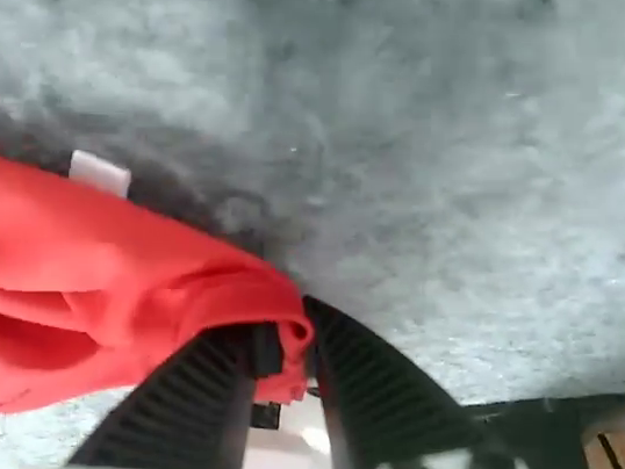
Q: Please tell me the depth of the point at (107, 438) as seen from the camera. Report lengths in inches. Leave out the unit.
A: 3.4
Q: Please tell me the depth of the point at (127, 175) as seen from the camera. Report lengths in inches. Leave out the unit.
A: 4.9
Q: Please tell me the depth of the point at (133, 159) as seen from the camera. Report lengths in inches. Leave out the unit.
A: 5.0
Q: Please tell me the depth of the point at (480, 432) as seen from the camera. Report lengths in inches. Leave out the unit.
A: 3.3
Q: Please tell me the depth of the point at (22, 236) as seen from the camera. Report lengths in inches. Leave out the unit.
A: 4.2
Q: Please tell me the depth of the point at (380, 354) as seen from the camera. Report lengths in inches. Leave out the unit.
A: 4.4
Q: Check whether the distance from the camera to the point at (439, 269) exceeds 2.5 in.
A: yes
